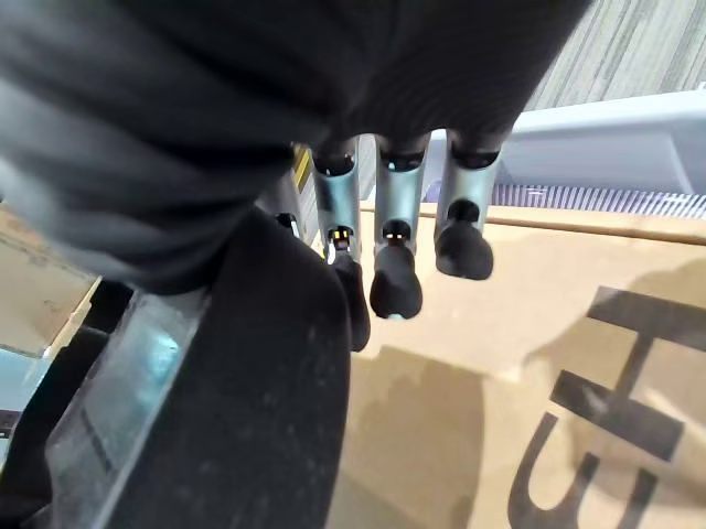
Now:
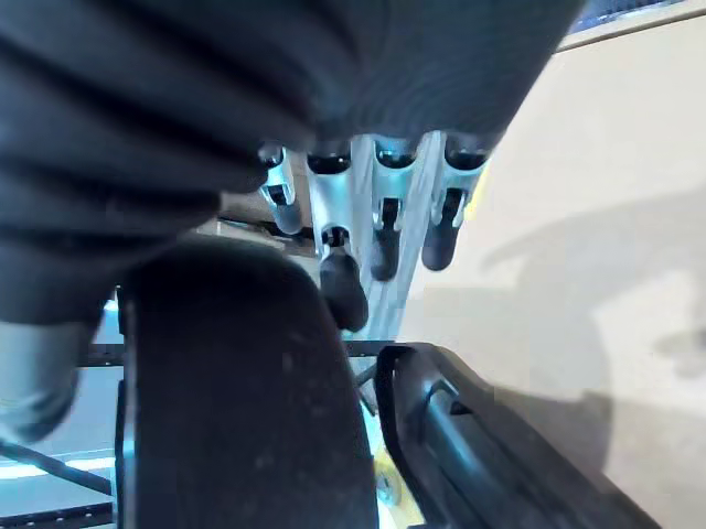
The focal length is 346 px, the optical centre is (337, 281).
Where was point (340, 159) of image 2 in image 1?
on the gripper
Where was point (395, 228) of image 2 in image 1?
moved
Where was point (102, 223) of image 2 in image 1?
on the gripper
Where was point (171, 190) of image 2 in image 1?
on the gripper
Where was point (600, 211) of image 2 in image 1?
[406, 358]
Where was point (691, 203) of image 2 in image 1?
[473, 372]
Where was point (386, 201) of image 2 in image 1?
moved
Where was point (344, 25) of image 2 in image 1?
on the gripper
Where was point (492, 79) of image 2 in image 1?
on the gripper
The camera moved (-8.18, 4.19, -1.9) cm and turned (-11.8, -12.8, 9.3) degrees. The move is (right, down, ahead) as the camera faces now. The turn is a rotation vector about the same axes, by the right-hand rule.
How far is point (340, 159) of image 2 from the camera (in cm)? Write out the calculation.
In image 1: it moves with the camera, so can't triangulate
Depth ≈ 11.2 cm
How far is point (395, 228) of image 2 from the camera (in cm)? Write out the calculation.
In image 1: it moved, so can't triangulate
Depth ≈ 14.4 cm
